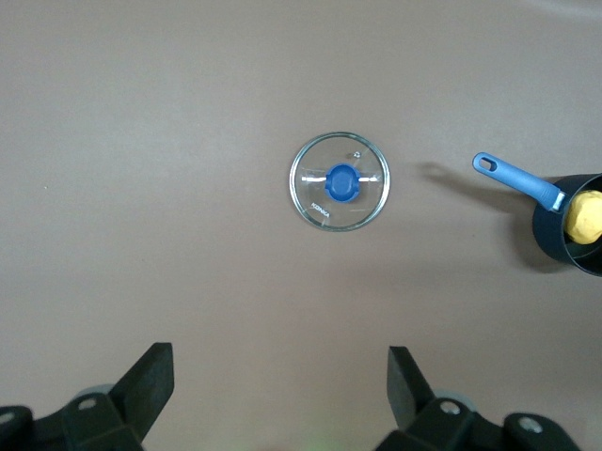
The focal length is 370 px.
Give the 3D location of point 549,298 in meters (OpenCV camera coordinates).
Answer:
(0.459, 0.128, 0.674)

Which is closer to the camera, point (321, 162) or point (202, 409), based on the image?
point (321, 162)

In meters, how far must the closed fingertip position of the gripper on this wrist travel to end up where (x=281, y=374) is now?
0.566

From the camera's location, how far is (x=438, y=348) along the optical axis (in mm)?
685

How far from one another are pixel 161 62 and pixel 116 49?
3.06 inches

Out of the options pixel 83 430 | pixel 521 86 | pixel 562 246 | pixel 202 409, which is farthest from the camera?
pixel 202 409

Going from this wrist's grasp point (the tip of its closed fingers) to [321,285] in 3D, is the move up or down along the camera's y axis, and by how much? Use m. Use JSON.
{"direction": "down", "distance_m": 0.039}

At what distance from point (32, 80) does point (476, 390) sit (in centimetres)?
97.4

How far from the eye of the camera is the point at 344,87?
619mm

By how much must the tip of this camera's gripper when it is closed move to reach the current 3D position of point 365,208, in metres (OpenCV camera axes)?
(0.119, -0.100, 0.482)

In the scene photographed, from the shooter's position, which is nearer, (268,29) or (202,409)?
(268,29)

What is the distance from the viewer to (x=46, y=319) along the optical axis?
2.188ft

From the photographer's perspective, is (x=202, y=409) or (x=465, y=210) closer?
(x=465, y=210)

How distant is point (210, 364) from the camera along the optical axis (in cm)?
68.3

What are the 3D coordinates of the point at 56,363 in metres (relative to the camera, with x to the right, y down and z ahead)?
(-0.464, 0.251, 0.679)

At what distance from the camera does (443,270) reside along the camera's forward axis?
0.664 m

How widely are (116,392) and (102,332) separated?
2.144ft

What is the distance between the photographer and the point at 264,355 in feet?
2.239

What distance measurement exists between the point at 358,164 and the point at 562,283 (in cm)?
44.1

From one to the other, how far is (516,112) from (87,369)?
0.909 metres

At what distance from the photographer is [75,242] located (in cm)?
64.9

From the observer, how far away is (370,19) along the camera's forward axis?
0.605 metres

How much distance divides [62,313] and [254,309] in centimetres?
35.4

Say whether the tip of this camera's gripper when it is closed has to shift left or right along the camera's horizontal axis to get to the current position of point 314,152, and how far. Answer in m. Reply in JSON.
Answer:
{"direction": "right", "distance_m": 0.029}

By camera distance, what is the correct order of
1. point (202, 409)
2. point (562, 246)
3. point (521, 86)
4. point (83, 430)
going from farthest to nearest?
point (202, 409), point (521, 86), point (562, 246), point (83, 430)

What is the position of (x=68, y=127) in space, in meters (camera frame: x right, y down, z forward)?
(-0.405, -0.176, 0.621)

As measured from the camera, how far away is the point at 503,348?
2.251ft
